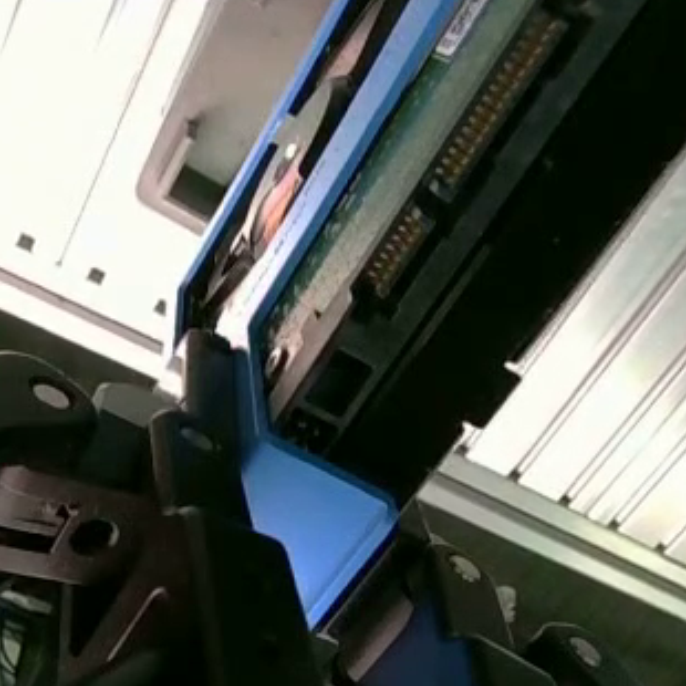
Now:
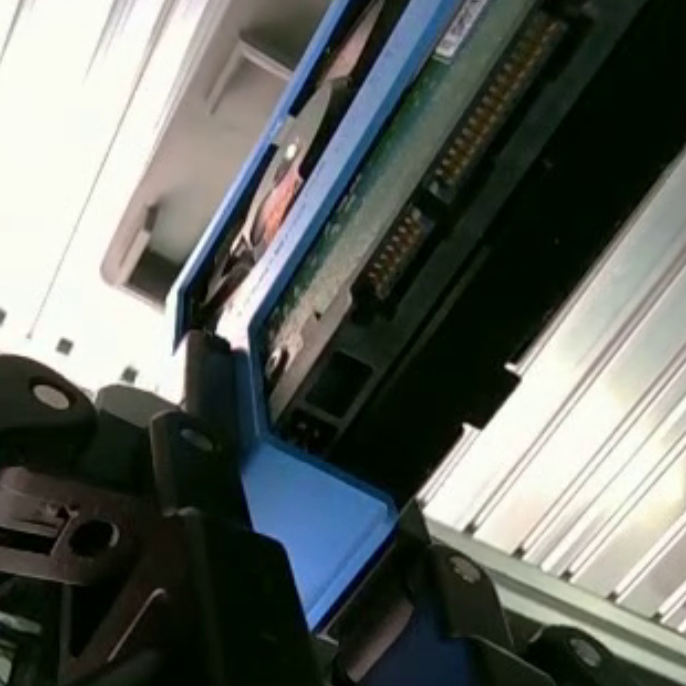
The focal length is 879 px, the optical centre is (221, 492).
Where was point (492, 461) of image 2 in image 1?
[540, 401]
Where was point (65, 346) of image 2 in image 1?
[96, 275]
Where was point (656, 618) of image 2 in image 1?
out of view
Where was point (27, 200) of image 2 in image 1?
[59, 115]
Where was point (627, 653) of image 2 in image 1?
[673, 608]
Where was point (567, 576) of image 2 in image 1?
[614, 525]
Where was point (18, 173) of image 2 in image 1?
[50, 85]
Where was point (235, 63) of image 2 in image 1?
out of view
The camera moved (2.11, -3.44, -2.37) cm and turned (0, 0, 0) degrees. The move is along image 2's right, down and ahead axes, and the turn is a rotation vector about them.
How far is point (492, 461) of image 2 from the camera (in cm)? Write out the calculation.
Same point in image 1: (540, 401)
Lens distortion: small
Corrected for the turn = (540, 401) rotated by (0, 0, 0) degrees = (540, 401)
Shift in y = 401 - 461 = -60 px
Pixels from centre = 401 - 492 = -91 px
Depth = (focal length * move down - pixels from centre * move ahead) / shift = (879 * (-3.44) - (-91) * (-2.37)) / (-60) = (-3023.76 - 215.67) / (-60) = -3239.43 / (-60) = 54.0 cm
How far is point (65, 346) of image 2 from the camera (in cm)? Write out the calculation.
Same point in image 1: (96, 275)
Lens distortion: small
Corrected for the turn = (96, 275) rotated by (0, 0, 0) degrees = (96, 275)
Shift in y = 275 - 346 = -71 px
Pixels from centre = 275 - 492 = -217 px
Depth = (focal length * move down - pixels from centre * move ahead) / shift = (879 * (-3.44) - (-217) * (-2.37)) / (-71) = (-3023.76 - 514.29) / (-71) = -3538.05 / (-71) = 49.8 cm
